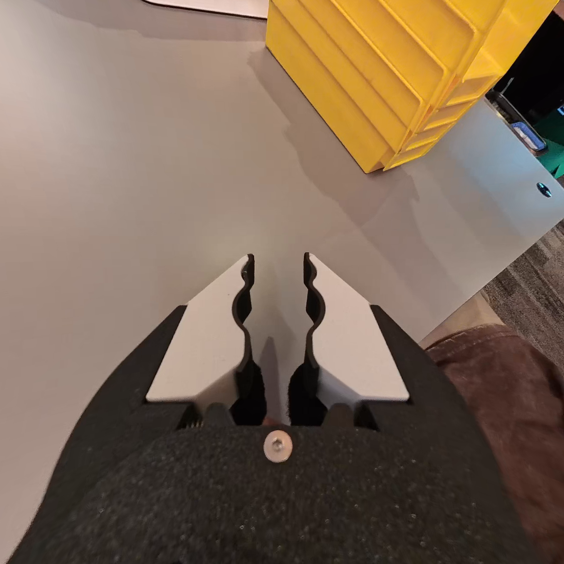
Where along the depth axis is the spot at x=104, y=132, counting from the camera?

234 mm

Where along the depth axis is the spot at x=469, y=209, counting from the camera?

366 mm

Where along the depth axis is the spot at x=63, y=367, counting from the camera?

161 mm

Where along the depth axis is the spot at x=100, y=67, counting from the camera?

260 mm

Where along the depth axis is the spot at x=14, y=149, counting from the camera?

203 mm

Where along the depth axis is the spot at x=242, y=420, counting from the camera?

180 mm

